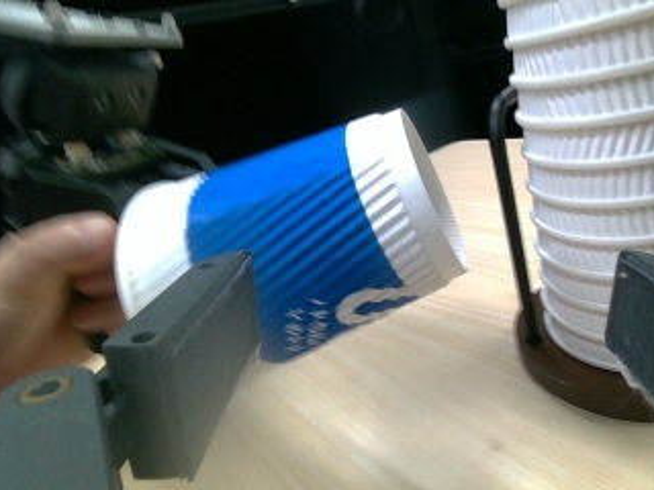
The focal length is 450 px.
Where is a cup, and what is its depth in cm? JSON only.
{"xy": [330, 205], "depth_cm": 11.7}
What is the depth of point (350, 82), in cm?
143.9
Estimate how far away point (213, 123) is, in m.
1.19
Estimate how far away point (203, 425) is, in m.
0.07
